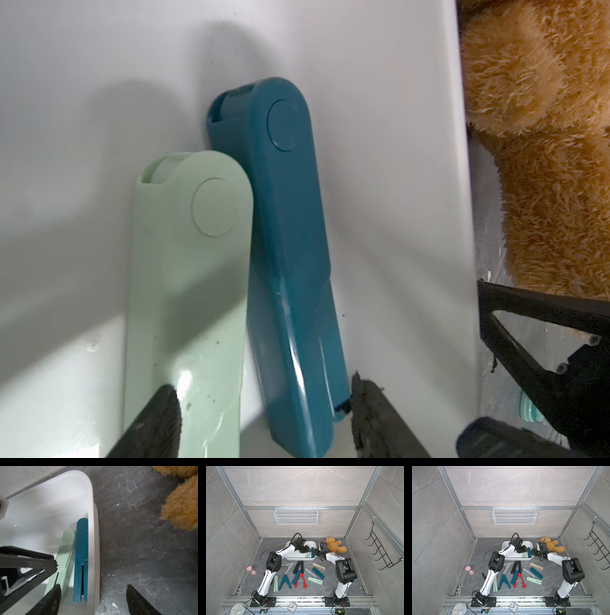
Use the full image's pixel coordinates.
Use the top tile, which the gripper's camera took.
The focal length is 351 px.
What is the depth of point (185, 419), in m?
0.096
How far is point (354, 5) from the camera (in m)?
0.107
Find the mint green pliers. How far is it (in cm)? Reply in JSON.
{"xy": [185, 262], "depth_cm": 9.4}
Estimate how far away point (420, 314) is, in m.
0.125
